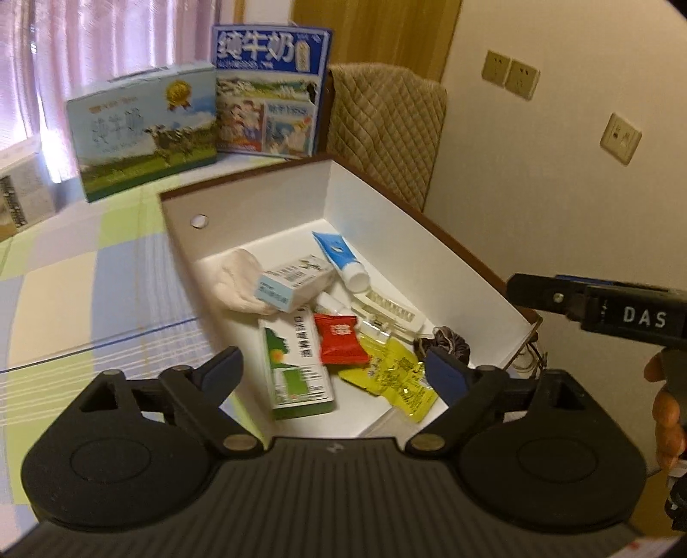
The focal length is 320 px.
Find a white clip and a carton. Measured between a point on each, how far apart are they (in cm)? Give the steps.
White clip: at (388, 307), depth ≈ 36.0 cm
Carton: at (294, 283), depth ≈ 29.8 cm
Offset in the image plane ≈ 10.3 cm
Depth offset = 36.0 - 29.8 = 6.2 cm
Distance = sqrt(offset in the image plane^2 + depth offset^2) = sqrt(10.3^2 + 6.2^2) = 12.0 cm
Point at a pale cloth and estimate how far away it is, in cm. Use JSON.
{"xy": [238, 281], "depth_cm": 31.2}
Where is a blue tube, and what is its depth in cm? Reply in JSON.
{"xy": [338, 257], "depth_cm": 40.4}
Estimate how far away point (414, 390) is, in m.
0.301
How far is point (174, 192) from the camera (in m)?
0.315
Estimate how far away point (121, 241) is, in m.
0.400
